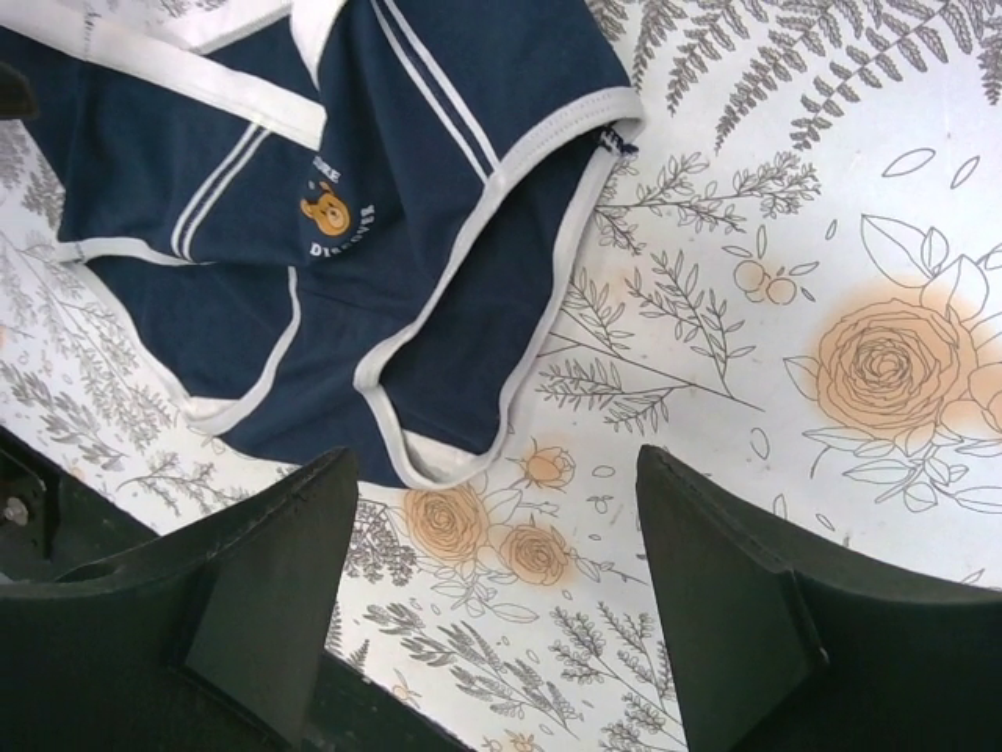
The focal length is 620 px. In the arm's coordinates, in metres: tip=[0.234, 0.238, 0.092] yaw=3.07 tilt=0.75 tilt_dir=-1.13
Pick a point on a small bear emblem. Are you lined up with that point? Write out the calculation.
Small bear emblem: at (332, 218)
Where the gripper would land if lowered vertically: (590, 388)
Error right in the picture ≈ -0.084 m
Error up in the picture ≈ 0.059 m
Picture right, in the arm's axes = (cos(yaw), sin(yaw)) = (cos(3.07), sin(3.07)) = (-0.997, 0.072)
Picture up, in the arm's axes = (-sin(yaw), cos(yaw)) = (-0.072, -0.997)
Move = error right * picture right + error up * picture up = -0.084 * (-0.997, 0.072) + 0.059 * (-0.072, -0.997) = (0.080, -0.065) m
New position = tip + move = (0.234, 0.238) + (0.080, -0.065) = (0.314, 0.173) m
Distance to move = sqrt(0.080^2 + (-0.065)^2) = 0.103 m
Lined up (within 0.02 m)? 0.103 >= 0.02, so no
